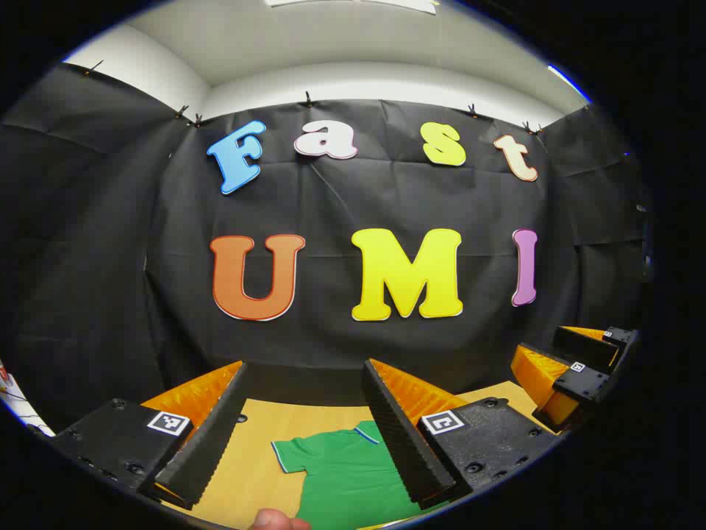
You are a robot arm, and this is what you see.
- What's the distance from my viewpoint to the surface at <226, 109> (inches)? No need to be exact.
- The depth is 37 inches.
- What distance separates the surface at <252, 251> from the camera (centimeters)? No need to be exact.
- Around 71 centimeters.
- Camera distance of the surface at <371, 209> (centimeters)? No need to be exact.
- Close to 75 centimeters.
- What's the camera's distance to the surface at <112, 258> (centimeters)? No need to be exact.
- The camera is 46 centimeters from the surface at <112, 258>.
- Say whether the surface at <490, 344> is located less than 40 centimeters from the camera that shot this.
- Nope
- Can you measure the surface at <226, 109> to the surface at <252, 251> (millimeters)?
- Roughly 1076 millimeters.
